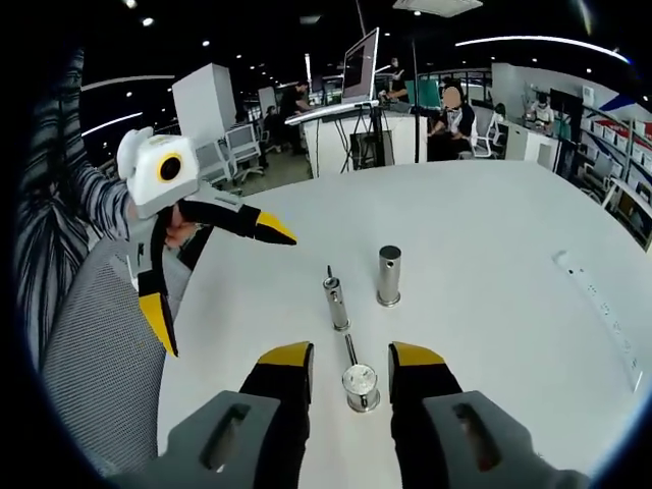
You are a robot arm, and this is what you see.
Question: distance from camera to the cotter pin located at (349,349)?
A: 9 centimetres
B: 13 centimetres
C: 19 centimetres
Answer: C

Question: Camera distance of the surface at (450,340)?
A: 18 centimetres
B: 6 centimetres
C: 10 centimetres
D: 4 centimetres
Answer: A

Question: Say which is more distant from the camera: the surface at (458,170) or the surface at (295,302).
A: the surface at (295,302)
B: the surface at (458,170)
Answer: B

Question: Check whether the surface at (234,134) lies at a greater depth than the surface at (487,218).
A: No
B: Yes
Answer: B

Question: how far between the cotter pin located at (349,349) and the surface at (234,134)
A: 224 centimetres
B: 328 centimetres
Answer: B

